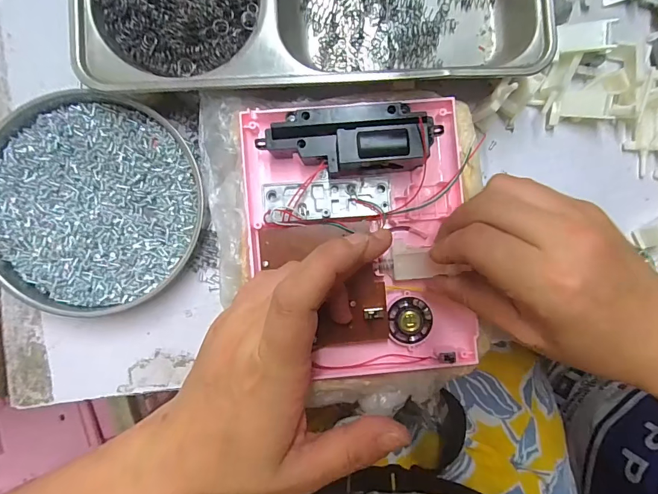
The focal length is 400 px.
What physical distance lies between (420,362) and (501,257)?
9.6 cm

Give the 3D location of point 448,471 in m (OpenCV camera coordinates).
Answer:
(0.099, 0.185, 0.325)

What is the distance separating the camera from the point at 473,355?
23.4 cm

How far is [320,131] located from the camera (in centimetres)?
23.6

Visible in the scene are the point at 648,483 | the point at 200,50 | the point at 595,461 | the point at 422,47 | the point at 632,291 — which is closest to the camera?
the point at 632,291

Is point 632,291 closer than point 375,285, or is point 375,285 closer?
point 632,291

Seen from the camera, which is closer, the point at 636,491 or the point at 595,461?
the point at 636,491

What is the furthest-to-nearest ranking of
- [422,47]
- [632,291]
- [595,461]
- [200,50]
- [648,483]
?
[595,461]
[648,483]
[422,47]
[200,50]
[632,291]

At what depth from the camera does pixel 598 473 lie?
0.595 m

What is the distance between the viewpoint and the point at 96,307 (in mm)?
273

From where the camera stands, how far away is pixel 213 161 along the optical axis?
0.819ft

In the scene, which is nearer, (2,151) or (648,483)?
(2,151)

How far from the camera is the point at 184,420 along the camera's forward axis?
8.01 inches

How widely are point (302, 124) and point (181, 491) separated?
19.7 centimetres

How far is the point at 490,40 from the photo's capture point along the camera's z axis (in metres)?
0.265

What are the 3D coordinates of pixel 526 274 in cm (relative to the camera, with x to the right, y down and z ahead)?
(8.5, 1.2, 16.5)

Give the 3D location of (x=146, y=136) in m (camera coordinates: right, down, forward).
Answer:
(-0.116, -0.071, 0.269)

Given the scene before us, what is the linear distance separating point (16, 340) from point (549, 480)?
16.84 inches

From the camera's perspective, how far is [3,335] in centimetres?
28.6

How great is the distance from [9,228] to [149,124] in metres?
0.107

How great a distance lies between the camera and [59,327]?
0.944ft

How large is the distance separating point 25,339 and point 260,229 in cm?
17.8

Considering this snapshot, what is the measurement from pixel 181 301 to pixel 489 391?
271 mm
